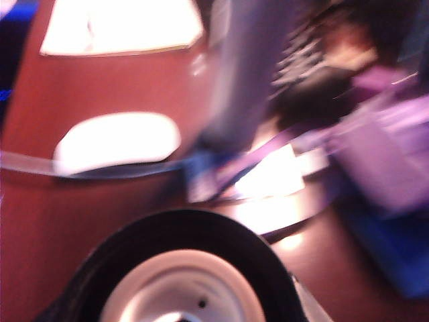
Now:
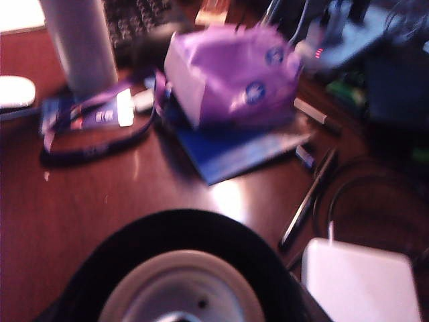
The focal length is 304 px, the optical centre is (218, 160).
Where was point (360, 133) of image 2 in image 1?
out of view
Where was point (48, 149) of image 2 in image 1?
hidden
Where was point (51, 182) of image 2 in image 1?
hidden
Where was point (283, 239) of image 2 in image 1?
out of view
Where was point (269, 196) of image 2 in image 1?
out of view
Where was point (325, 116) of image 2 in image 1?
out of view
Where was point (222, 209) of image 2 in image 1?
out of view
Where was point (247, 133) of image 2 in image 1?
out of view
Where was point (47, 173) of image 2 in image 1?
hidden
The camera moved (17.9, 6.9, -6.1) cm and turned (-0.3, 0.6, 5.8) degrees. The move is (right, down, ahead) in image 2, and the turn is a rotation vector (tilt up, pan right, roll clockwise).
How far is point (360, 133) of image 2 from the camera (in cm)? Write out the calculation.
Same point in image 1: out of view, so can't triangulate
Estimated depth: about 37.9 cm
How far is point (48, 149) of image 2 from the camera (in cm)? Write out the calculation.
Same point in image 1: hidden, so can't triangulate
Estimated depth: about 32.3 cm
